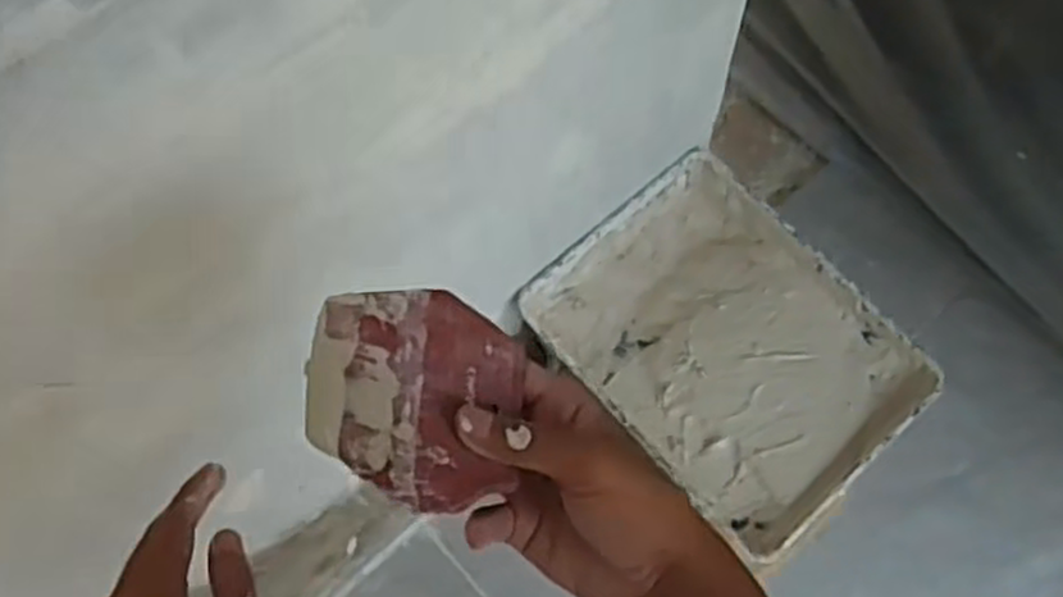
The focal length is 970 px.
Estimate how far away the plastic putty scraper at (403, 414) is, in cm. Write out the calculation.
Endpoints: (417, 289), (417, 511)
Actual size: about 9.4 cm
Size in pixels = 511 - 289 = 222 px
Distance from the camera = focal length * actual size / size in pixels = 970 * 9.4 / 222 = 41.1 cm
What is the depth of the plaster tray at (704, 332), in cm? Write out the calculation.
Endpoints: (601, 223), (855, 478)
Actual size: about 37.5 cm
Size in pixels = sqrt((855 - 601)^2 + (478 - 223)^2) = 360 px
Distance from the camera = focal length * actual size / size in pixels = 970 * 37.5 / 360 = 101.0 cm
